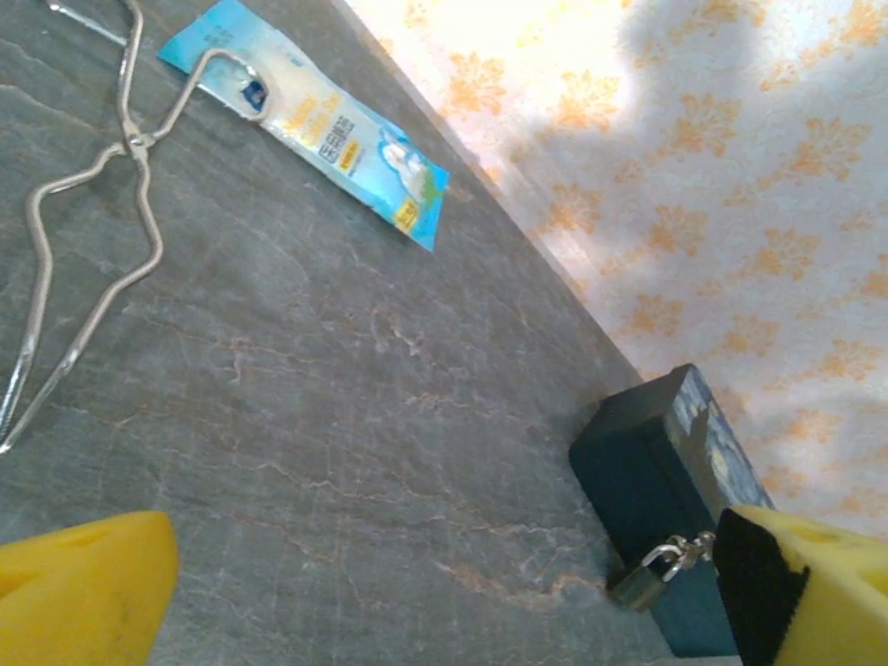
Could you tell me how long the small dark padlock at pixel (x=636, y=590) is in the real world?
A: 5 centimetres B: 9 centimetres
A: 5 centimetres
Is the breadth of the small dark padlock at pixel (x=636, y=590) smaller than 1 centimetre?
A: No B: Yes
A: No
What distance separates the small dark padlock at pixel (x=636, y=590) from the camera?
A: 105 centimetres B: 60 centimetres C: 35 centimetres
C: 35 centimetres
